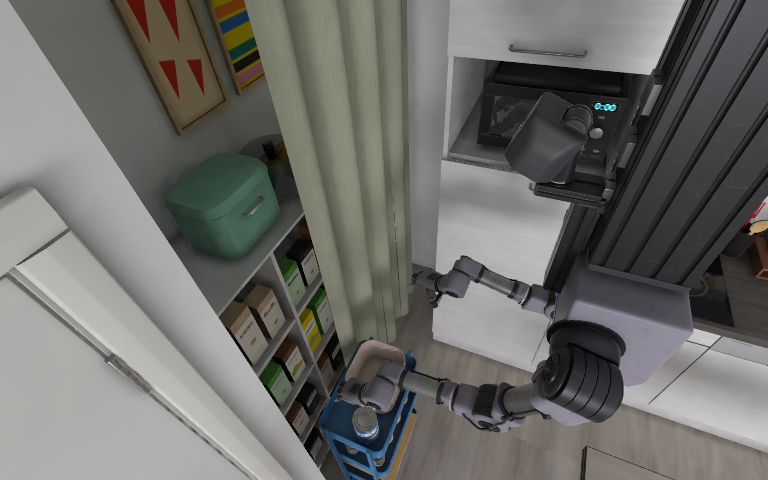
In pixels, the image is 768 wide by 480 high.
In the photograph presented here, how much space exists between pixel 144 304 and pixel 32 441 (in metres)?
0.168

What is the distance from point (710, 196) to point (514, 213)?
3.362 ft

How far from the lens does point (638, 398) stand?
6.621 feet

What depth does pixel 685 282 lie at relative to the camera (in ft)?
1.995

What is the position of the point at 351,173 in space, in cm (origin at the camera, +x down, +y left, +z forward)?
(-22.6, 11.1, 130.8)

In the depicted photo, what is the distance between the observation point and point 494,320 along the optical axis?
81.05 inches

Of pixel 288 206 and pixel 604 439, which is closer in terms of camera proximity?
pixel 288 206

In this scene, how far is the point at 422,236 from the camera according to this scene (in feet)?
9.018

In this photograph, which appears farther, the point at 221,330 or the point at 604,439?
the point at 604,439

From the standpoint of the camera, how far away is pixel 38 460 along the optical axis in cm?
41.4

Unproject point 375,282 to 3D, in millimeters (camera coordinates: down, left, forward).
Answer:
(224, 45, 2021)

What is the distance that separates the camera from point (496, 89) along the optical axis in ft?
4.374

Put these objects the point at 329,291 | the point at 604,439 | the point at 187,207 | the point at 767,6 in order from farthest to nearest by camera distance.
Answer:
the point at 604,439
the point at 329,291
the point at 187,207
the point at 767,6

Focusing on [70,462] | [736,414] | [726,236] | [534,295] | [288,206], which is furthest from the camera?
[736,414]

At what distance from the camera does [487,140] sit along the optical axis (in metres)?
1.478

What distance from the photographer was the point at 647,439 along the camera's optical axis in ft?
6.691

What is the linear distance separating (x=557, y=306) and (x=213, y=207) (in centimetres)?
85.6

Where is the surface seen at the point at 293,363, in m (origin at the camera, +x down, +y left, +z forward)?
(0.496, 0.364, 1.543)

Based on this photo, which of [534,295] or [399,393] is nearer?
[534,295]

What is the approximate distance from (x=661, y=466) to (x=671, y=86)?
226.5 centimetres

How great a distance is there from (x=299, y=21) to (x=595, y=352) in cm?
97.1

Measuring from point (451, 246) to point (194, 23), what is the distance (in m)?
1.285

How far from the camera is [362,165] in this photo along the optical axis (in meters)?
1.496
